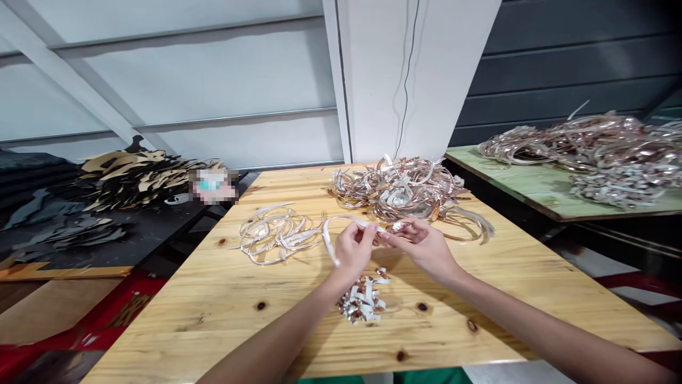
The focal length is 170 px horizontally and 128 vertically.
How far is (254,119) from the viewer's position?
0.736 metres

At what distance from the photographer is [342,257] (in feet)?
0.885

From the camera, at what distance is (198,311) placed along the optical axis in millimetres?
290

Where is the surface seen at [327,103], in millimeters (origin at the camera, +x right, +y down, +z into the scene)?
(-59, -461, 648)

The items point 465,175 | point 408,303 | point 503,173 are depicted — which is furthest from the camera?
point 465,175

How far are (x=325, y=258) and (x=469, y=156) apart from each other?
0.792 metres

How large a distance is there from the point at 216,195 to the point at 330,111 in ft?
1.942

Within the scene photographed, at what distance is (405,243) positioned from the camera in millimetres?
266

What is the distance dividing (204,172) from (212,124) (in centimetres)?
32.4

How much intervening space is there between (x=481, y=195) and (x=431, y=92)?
609 millimetres

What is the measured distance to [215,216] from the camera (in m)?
0.798

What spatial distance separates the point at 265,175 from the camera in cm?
78.5

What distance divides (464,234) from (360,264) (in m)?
0.281

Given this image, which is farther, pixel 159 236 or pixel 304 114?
pixel 304 114

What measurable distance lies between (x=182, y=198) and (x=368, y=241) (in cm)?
67.4

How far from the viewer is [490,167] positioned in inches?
24.60

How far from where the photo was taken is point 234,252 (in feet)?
1.284

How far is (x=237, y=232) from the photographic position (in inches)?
17.81

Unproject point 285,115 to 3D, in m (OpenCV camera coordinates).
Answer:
(-0.244, -0.439, 0.720)

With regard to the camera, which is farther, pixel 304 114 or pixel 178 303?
pixel 304 114

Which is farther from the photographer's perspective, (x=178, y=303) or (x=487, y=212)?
(x=487, y=212)

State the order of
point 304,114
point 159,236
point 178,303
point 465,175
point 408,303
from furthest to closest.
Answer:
point 465,175
point 304,114
point 159,236
point 178,303
point 408,303

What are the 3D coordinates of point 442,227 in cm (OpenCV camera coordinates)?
(24.5, 11.5, 41.3)
